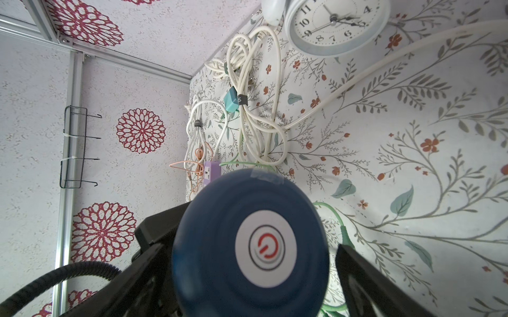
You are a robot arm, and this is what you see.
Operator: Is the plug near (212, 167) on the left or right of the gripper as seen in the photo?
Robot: left
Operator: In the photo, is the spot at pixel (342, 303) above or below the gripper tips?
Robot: below
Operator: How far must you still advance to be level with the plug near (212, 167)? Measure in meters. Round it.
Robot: 0.37
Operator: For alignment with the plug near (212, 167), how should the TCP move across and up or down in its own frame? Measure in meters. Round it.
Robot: left 0.11, down 0.17
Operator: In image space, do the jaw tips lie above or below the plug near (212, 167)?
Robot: below
